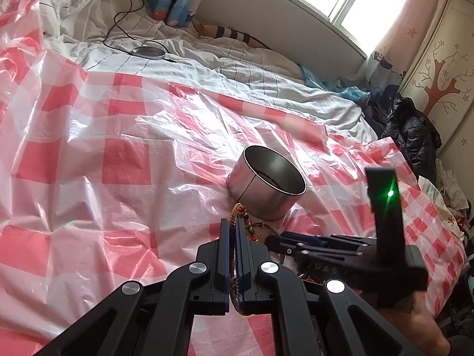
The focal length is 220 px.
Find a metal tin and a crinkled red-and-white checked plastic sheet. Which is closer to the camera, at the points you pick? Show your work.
Metal tin: at (263, 180), depth ≈ 24.1 cm
Crinkled red-and-white checked plastic sheet: at (87, 184), depth ≈ 18.6 cm
Compare the depths: 18.6 < 24.1
Answer: crinkled red-and-white checked plastic sheet
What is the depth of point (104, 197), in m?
0.192
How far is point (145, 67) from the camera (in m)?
0.450
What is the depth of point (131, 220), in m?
0.194
